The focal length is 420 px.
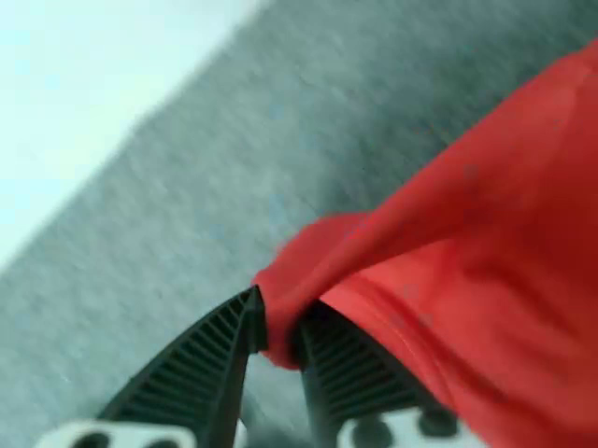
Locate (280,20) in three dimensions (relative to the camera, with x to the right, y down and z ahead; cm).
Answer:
(-1.2, -14.7, 30.3)

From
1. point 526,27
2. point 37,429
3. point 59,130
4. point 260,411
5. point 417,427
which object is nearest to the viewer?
point 417,427

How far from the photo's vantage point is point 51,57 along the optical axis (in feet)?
0.929

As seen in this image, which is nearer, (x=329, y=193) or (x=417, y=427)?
(x=417, y=427)

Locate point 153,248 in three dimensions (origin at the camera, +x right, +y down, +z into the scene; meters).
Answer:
(-0.112, 0.018, 0.328)

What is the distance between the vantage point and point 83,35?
281mm

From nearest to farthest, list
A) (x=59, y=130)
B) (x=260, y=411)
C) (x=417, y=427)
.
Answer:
(x=417, y=427) → (x=260, y=411) → (x=59, y=130)

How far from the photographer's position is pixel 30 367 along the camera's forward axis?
37.1 centimetres

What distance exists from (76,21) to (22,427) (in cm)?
33.9

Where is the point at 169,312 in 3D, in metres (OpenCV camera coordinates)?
(-0.096, 0.065, 0.317)

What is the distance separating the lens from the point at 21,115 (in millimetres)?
301

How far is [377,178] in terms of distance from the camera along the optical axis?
0.263m

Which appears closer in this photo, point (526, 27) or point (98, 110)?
point (526, 27)

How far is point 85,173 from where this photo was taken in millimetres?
361

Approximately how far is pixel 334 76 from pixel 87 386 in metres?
0.307

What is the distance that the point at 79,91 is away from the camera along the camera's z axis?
0.994 ft

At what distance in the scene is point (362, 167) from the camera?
0.268 meters

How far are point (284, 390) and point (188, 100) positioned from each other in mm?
226

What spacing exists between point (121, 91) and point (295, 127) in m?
0.135

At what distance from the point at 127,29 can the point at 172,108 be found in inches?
2.55

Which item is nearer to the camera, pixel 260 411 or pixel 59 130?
pixel 260 411

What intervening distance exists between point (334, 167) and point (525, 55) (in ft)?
0.407

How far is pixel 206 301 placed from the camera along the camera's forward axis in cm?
30.5
